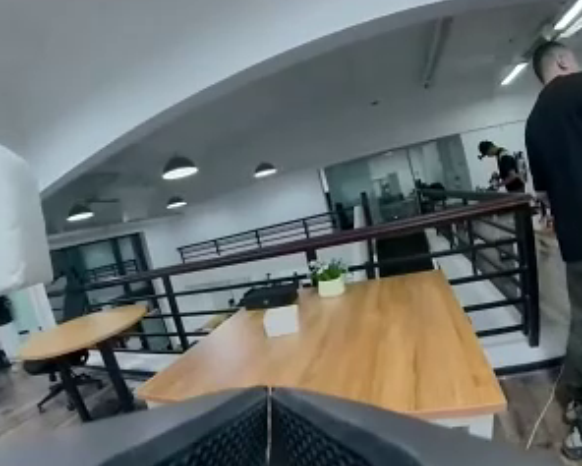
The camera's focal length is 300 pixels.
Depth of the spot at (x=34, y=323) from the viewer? around 290 centimetres
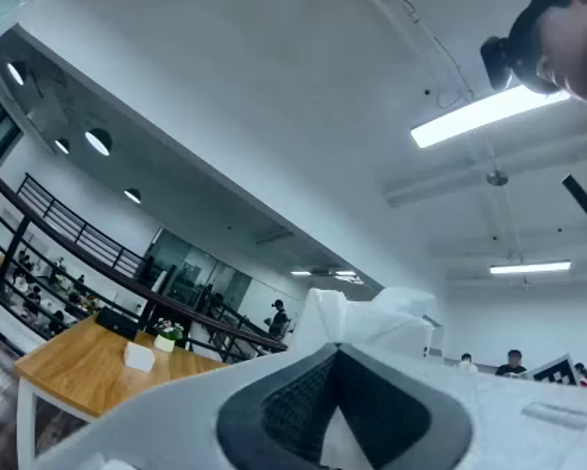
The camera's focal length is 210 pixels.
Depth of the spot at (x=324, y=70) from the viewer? around 211 centimetres
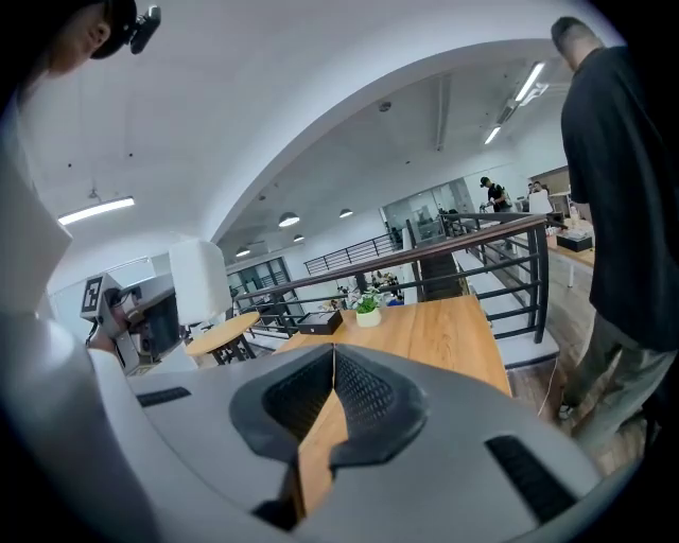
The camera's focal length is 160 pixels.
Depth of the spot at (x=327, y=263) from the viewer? around 750 centimetres
